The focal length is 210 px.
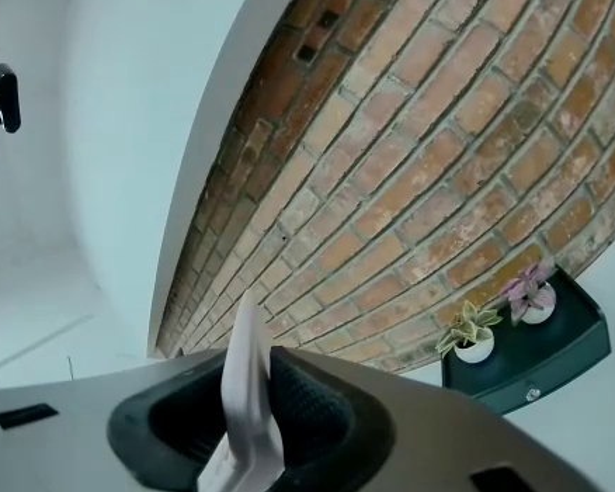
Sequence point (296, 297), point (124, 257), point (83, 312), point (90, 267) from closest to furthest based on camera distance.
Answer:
point (296, 297)
point (124, 257)
point (83, 312)
point (90, 267)

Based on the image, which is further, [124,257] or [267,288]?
[124,257]

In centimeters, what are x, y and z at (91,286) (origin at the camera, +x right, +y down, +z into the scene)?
(-239.8, 47.9, 161.6)

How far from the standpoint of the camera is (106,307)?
1.61 m

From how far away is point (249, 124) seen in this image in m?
0.44

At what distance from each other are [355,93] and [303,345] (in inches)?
25.24

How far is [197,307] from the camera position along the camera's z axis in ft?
2.84

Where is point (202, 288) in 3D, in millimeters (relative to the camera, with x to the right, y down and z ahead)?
(-418, 178, 781)

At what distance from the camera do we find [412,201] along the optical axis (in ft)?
1.21

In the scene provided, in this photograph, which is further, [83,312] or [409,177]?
[83,312]

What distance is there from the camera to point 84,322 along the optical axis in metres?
1.39

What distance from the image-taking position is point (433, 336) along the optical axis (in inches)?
16.96

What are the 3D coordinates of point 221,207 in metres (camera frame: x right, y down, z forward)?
(-0.246, -0.114, 0.573)

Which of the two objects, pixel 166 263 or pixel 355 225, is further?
pixel 166 263

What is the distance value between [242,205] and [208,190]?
5.41 inches

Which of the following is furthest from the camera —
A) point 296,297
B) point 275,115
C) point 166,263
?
point 166,263

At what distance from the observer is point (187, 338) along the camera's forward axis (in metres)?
1.08

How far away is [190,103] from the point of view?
0.30 metres

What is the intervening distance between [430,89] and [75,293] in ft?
10.10

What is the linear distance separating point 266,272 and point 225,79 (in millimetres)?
469

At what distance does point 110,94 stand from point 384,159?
815mm

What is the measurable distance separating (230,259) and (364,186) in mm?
446

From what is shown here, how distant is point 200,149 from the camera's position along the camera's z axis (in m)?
0.39
